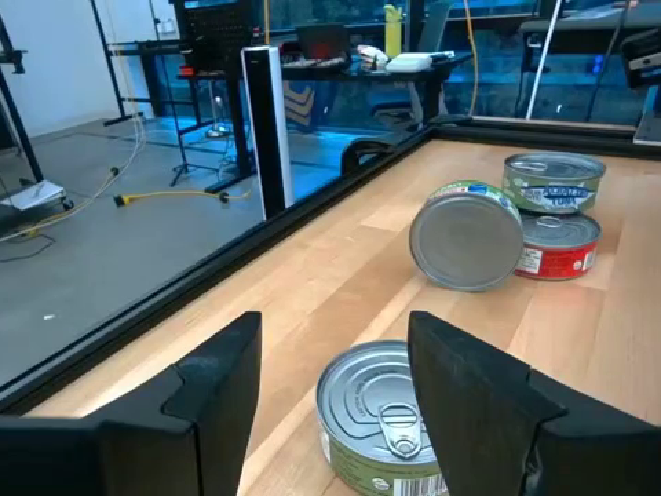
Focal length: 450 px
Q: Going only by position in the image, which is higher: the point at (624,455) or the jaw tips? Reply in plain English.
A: The jaw tips are higher in the image.
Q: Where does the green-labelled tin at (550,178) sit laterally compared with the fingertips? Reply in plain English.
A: Measured sideways from the fingers, the position of the green-labelled tin at (550,178) is 21.2 cm to the right.
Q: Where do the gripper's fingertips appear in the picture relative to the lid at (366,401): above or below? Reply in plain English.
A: The gripper's fingertips appear above the lid at (366,401) in the picture.
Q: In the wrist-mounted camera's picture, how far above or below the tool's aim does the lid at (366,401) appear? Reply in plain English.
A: The vertical component of the lid at (366,401)'s offset from the gripper axis, in the wrist image, is 9.9 cm down.
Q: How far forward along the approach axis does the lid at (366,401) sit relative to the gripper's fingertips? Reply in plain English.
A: Looking down the gripper's axis, the fingertips are behind the lid at (366,401) by 9.9 cm.
